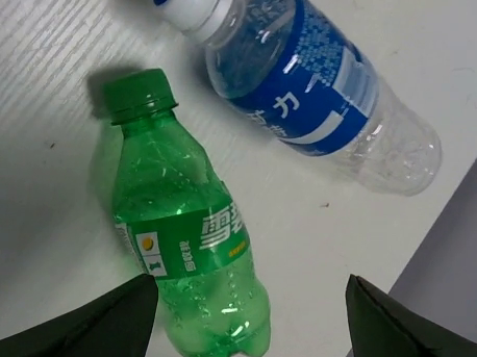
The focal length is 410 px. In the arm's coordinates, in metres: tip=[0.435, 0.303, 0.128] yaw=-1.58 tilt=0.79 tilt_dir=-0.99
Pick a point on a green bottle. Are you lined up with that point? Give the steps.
Green bottle: pixel (182, 254)
Spot straight below the gripper: (175, 232)
Gap right in the picture ≈ 0.001 m
Gap up in the picture ≈ -0.011 m
Picture right, in the arm's axes = (cos(yaw), sin(yaw)) = (cos(-1.58), sin(-1.58)) = (-0.009, -1.000)
Picture up, in the arm's axes = (-sin(yaw), cos(yaw)) = (1.000, -0.009)
Move = gap right × picture right + gap up × picture up = 0.001 × (-0.009, -1.000) + (-0.011) × (1.000, -0.009) = (-0.011, -0.001) m
Target = tip + move = (0.435, 0.303) + (-0.011, -0.001) = (0.424, 0.302) m
Distance to move = √((-0.011)² + (-0.001)²) = 0.011 m
Lined up (within 0.02 m)? 0.011 < 0.02, so yes
